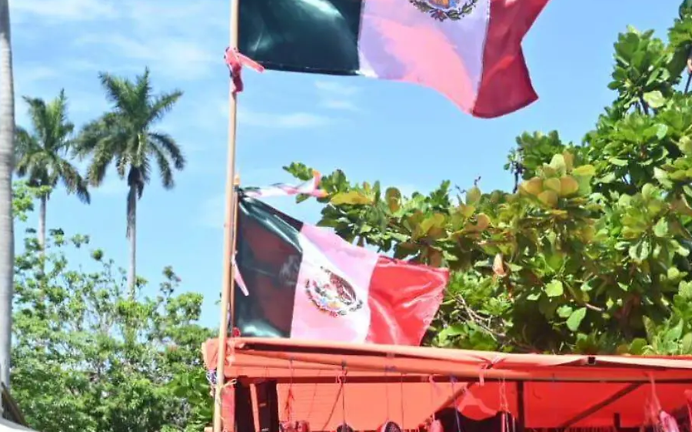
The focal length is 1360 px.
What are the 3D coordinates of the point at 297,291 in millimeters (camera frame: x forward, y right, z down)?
(7576, -267, 420)

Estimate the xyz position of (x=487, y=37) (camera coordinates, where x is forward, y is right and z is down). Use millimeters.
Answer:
(7524, 783, -982)

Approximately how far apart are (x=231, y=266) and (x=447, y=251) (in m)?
4.27

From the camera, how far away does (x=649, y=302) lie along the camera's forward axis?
32.9 ft

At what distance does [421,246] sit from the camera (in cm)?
1057

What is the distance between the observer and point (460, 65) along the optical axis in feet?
24.4

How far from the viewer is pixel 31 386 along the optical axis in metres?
32.8

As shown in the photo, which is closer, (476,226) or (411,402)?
(411,402)

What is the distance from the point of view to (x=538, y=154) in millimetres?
10814

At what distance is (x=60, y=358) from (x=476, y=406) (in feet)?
110

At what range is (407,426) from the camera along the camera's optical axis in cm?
907

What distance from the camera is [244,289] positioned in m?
7.32

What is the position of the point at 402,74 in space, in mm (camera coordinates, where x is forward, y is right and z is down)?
(7284, 303, -753)

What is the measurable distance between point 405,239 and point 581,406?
8.98ft

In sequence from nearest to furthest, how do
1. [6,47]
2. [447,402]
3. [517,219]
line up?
[447,402] < [517,219] < [6,47]

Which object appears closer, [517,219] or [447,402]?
[447,402]

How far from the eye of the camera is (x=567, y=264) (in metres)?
9.72

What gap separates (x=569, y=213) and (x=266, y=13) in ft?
10.4

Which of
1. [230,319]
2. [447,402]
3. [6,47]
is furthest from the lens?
[6,47]

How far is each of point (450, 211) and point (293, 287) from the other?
3.40 m

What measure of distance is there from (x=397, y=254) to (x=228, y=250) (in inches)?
167

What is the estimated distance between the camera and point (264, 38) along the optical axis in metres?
7.02

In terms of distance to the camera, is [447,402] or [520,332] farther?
[520,332]
